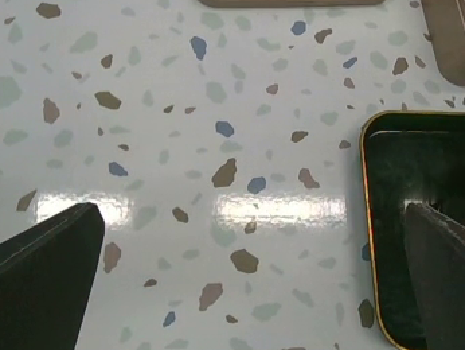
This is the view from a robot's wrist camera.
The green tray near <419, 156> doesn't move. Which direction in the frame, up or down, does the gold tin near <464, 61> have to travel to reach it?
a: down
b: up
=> a: down
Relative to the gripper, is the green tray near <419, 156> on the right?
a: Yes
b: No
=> a: Yes
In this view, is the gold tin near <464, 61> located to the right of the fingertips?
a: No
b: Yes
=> b: Yes
